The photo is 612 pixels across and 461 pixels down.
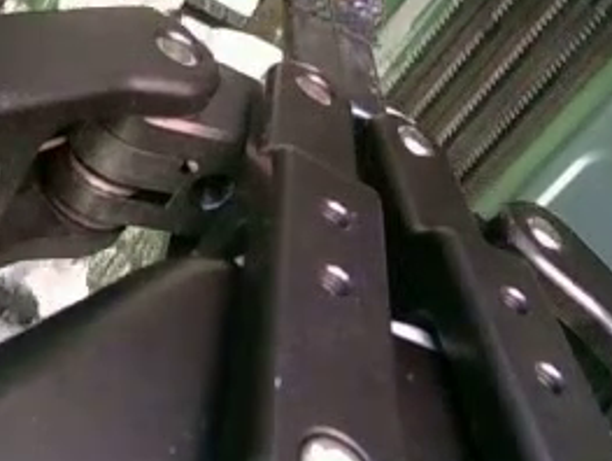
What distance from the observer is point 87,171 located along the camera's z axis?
107 millimetres

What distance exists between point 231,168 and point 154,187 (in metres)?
0.010

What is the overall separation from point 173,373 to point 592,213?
16.4 centimetres

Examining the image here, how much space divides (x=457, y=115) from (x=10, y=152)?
147 mm

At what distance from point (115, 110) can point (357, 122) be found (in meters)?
0.041

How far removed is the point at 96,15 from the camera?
0.352ft

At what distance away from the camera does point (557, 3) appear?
0.675 ft

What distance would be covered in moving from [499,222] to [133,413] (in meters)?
0.069

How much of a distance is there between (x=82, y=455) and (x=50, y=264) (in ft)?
0.642

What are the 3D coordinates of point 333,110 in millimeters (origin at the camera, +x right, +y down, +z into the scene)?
(4, -16, 121)

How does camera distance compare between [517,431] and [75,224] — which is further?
[75,224]

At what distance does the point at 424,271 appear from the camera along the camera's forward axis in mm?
105

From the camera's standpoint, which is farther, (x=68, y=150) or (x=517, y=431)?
(x=68, y=150)

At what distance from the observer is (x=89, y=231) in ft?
0.358

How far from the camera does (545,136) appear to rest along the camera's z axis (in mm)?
229

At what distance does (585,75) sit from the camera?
21.8 cm

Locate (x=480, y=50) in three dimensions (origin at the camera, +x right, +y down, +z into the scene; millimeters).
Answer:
(40, -42, 212)

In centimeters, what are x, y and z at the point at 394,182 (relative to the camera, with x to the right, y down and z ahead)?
(1.1, -0.6, 11.7)

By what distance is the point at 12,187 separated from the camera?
0.100m

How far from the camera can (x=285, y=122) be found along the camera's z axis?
4.31 inches
